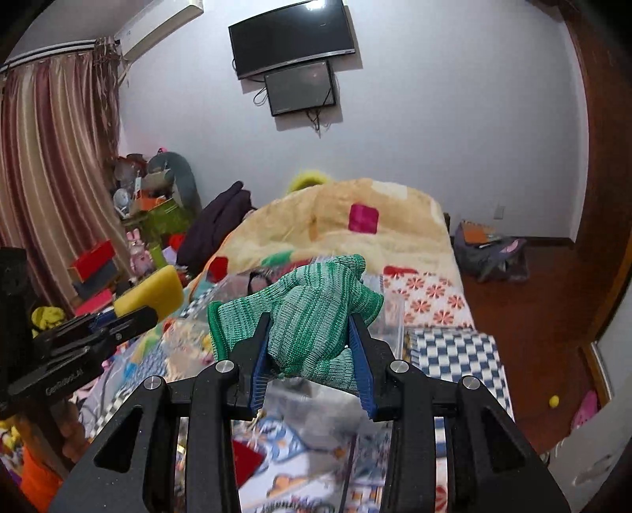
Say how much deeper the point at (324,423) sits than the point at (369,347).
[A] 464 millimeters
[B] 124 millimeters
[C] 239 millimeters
[B]
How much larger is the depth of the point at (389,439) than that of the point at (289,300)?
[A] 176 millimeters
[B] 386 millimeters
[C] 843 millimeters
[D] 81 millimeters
[D]
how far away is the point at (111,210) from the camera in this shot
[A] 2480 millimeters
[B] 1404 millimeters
[B]
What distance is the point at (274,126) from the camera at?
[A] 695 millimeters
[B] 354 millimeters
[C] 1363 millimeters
[C]
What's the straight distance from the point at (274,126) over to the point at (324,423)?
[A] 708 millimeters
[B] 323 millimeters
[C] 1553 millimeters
[C]
